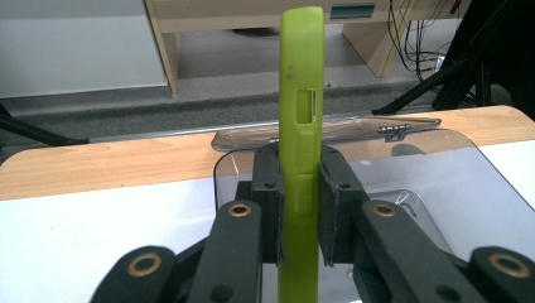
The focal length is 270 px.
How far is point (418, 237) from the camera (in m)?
0.061
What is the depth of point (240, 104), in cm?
144.4
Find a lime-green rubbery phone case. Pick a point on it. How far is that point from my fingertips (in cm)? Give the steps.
Where the fingertips would meet: pixel (293, 167), depth ≈ 11.2 cm
Lime-green rubbery phone case: pixel (302, 23), depth ≈ 8.6 cm
Ahead = object depth − fingertip depth = 8.6 − 11.2 = -2.6 cm
Right of the fingertips ≈ 0.0 cm
Down from the fingertips ≈ -4.7 cm
Total distance = √(ahead² + right² + down²) = √((-2.6)² + 0.0² + (-4.7)²) = 5.4 cm
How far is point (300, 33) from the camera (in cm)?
8.6
